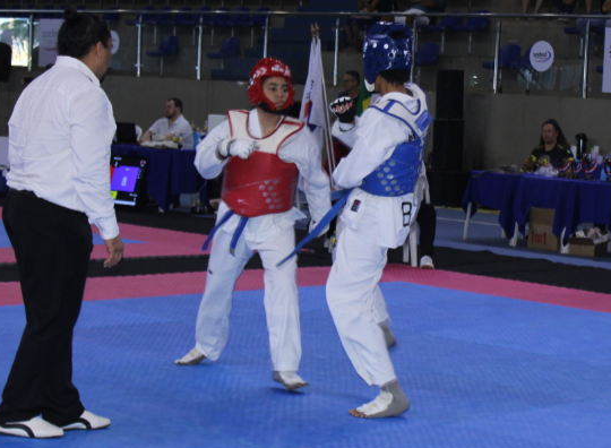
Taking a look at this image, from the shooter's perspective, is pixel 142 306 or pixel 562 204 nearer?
pixel 142 306

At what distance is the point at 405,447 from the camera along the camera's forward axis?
4.95 m

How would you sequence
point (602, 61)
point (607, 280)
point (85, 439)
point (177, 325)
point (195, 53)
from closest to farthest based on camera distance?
point (85, 439) → point (177, 325) → point (607, 280) → point (602, 61) → point (195, 53)

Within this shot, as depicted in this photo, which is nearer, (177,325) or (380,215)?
(380,215)

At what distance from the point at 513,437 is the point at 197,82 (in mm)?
15428

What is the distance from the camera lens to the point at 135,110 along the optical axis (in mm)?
20921

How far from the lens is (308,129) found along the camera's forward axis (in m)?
6.16

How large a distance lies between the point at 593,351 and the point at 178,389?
2981mm

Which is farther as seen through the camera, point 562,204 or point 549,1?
point 549,1

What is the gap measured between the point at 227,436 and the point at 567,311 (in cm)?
442

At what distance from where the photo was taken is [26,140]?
4748 millimetres

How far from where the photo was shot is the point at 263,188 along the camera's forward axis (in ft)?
19.6

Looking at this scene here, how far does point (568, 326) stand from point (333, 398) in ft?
9.48

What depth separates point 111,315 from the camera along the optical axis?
25.7 ft

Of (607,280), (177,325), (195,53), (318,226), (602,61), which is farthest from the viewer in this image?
(195,53)

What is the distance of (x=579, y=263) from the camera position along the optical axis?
37.8 feet

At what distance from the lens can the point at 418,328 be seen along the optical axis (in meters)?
7.78

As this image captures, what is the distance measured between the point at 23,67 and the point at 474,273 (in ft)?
48.1

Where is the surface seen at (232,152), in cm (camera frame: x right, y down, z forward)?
(-40, -39, 589)

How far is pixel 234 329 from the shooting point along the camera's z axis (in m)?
7.60

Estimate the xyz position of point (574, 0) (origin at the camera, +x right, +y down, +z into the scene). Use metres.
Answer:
(4.15, -3.45, 16.54)

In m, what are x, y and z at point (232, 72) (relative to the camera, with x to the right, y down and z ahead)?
(-1.32, -2.74, 19.46)

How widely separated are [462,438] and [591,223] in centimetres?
753
